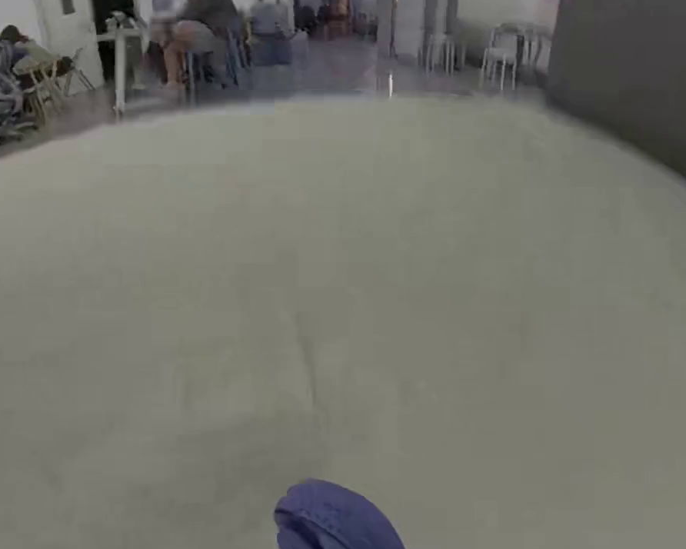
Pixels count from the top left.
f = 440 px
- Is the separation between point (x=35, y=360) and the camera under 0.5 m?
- Yes
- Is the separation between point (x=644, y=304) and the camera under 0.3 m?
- No
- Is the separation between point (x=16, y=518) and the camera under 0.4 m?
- Yes
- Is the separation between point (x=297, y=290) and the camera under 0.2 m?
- No
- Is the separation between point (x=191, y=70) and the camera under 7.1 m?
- Yes
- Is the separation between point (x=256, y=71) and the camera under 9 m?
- Yes
